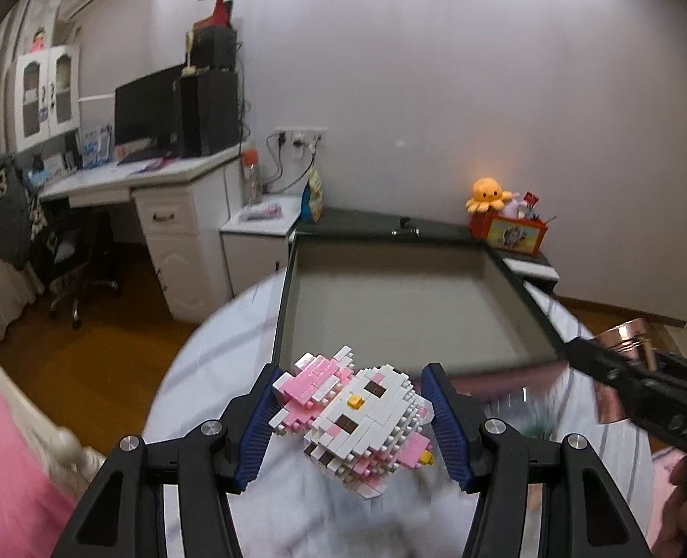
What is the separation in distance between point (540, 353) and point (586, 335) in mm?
139

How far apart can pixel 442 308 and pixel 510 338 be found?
0.094 metres

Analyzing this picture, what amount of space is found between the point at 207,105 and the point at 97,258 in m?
1.062

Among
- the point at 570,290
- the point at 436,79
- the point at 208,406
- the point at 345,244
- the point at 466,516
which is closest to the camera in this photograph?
the point at 466,516

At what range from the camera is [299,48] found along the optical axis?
3.338ft

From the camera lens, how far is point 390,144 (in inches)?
48.31

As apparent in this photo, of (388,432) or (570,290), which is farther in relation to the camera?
(570,290)

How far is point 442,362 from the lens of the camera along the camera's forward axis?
27.8 centimetres

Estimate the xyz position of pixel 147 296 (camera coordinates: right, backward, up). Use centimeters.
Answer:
(-110.4, -140.5, -8.6)

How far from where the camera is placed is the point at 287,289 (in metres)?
0.292

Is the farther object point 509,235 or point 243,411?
point 509,235

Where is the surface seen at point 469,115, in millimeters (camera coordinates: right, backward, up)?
(552, -1088, 739)

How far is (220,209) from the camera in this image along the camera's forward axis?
1126mm

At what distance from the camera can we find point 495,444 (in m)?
0.063

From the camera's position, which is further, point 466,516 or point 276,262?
point 276,262

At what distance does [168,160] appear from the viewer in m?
1.058

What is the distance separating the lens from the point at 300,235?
384 mm

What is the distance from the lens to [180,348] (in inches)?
45.20

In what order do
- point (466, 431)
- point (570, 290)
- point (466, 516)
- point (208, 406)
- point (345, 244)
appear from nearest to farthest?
point (466, 431) → point (466, 516) → point (208, 406) → point (345, 244) → point (570, 290)

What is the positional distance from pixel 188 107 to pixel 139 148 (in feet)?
2.220

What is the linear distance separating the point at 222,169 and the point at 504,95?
1272mm

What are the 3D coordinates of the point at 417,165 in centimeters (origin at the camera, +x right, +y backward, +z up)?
(33.7, -126.4, 52.3)

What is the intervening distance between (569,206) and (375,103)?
44.15 inches
